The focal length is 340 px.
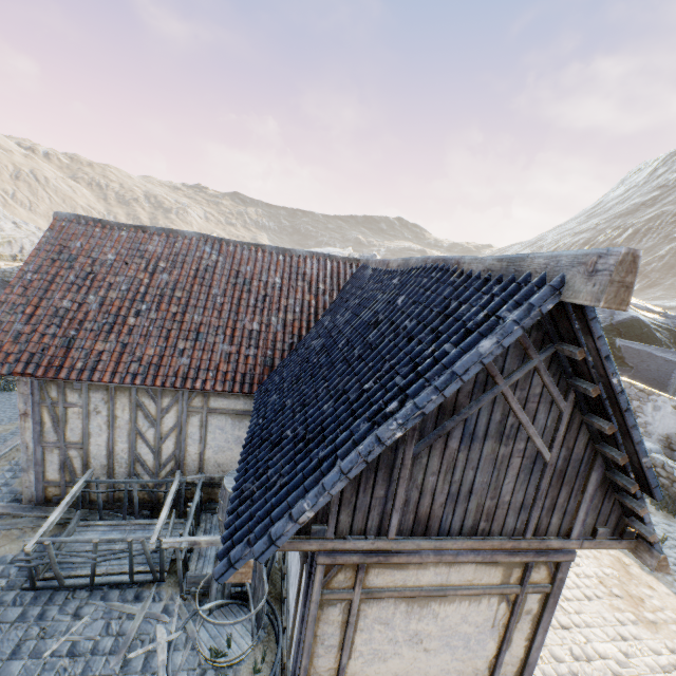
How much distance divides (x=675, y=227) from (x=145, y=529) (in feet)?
329

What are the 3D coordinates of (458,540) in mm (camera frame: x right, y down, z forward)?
(1289, 2155, 3602)

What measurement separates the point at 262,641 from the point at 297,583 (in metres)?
1.66

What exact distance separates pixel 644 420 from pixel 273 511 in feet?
51.3

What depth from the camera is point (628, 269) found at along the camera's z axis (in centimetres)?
226

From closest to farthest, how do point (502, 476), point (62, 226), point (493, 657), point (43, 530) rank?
point (502, 476) → point (493, 657) → point (43, 530) → point (62, 226)

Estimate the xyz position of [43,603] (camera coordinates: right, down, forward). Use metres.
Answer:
(-4.60, 4.15, 5.28)

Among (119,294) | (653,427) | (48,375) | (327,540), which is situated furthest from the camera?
(653,427)

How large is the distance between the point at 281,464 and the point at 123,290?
6.26 m

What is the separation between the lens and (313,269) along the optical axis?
9.16m

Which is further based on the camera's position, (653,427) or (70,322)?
(653,427)

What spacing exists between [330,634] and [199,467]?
4754 millimetres

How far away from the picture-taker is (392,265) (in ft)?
22.2

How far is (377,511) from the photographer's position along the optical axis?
11.2 ft

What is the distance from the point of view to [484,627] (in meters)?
4.00

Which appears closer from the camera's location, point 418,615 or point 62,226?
point 418,615

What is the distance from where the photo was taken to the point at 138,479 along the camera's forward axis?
7.19 metres

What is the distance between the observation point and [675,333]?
57.2 ft

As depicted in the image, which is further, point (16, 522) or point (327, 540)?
point (16, 522)

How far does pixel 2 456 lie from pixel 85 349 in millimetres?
4558

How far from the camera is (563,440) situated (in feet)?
11.7

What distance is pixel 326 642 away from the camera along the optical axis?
3674 millimetres

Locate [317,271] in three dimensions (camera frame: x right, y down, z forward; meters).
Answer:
(-0.56, -1.80, 9.23)
